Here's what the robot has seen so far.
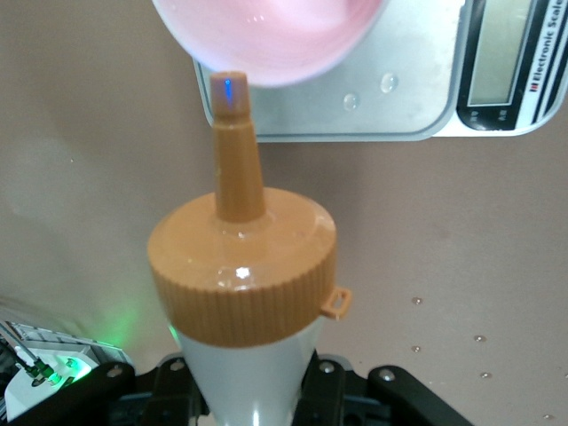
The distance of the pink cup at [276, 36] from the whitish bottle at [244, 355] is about one hundred thirty-five millimetres.
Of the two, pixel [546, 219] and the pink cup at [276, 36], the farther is pixel [546, 219].
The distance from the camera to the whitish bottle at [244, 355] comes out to eighty-seven millimetres.
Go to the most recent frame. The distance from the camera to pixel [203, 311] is seventy-nine millimetres.
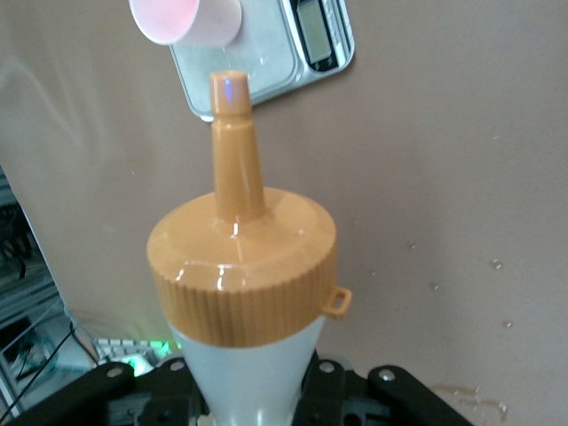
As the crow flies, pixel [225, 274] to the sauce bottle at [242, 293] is six millimetres.
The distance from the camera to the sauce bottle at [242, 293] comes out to seventy-seven millimetres.
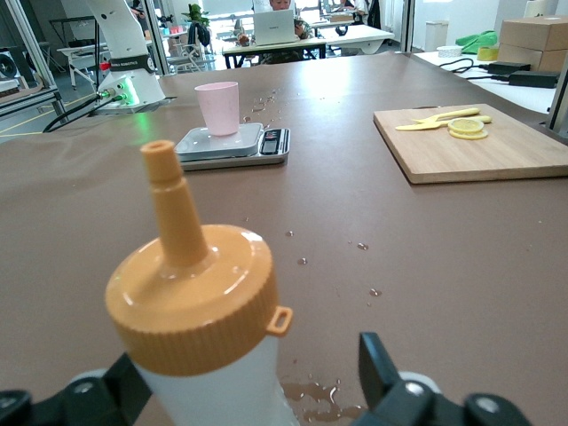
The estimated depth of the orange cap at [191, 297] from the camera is ninety-four millimetres.
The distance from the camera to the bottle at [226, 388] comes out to one hundred five millimetres.
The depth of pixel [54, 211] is five hundred eight millimetres.
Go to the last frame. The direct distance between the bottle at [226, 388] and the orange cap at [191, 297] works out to thirty-three millimetres.
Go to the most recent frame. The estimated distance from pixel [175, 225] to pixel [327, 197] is three hundred eighty-three millimetres.
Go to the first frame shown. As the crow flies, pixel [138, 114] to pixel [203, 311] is two hundred forty-two millimetres.
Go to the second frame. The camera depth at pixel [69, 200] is six hundred twelve millimetres.
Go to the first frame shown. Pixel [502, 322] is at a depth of two hundred ninety-six millimetres.
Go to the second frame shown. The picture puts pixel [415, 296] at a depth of four hundred two millimetres.
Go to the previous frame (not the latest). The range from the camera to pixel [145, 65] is four hundred sixty-two millimetres.
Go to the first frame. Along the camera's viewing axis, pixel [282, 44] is one hundred forty-seven millimetres out.
